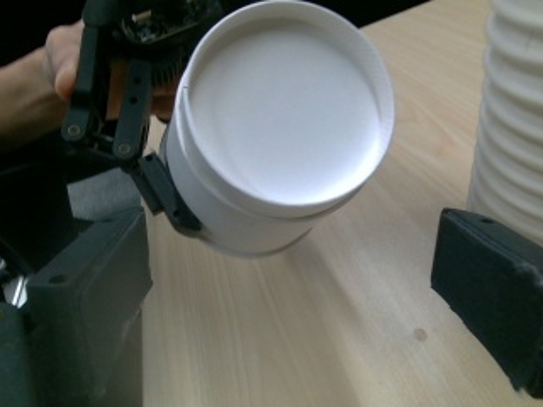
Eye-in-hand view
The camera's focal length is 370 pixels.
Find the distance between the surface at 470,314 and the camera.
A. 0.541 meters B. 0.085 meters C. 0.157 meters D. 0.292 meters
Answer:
B
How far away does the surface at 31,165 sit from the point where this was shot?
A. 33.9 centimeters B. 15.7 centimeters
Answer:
A
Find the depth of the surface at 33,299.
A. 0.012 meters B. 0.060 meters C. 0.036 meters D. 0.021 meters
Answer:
B
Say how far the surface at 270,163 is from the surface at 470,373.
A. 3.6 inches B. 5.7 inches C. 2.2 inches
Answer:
B
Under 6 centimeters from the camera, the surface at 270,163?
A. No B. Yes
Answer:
A
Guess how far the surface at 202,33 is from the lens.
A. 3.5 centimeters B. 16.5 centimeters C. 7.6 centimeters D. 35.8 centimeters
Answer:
B
